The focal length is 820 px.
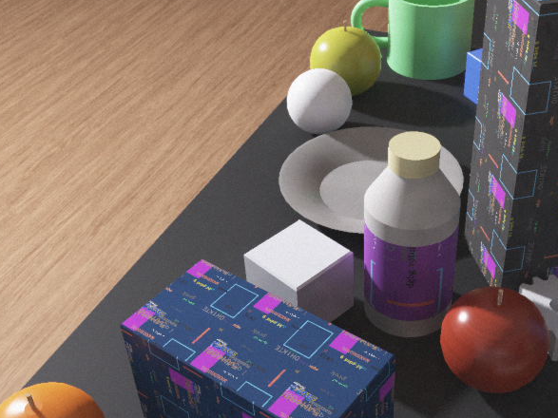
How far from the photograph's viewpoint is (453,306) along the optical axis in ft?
1.58

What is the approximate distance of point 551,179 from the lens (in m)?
0.49

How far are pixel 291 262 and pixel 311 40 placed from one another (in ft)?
7.90

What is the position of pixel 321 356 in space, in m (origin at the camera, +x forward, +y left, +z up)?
(0.414, -0.022, -0.075)

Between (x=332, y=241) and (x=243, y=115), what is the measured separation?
1966 millimetres

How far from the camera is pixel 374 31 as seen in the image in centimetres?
88.3

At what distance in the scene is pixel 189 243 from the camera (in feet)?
2.02

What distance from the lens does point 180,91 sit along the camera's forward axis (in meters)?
2.61

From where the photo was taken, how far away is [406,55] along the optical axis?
788 mm

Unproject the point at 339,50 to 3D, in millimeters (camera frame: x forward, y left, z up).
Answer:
(735, -55, 142)

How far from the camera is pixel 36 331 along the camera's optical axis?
70.88 inches

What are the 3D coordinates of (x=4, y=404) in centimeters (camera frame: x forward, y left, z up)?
(43.6, 14.4, -10.3)

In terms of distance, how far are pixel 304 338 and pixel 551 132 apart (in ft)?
0.62

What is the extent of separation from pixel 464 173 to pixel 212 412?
1.089 feet

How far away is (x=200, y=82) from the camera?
8.691 feet

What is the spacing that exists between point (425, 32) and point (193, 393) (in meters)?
0.46

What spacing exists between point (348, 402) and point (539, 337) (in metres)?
0.13

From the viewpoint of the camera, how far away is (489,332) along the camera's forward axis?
1.489 feet
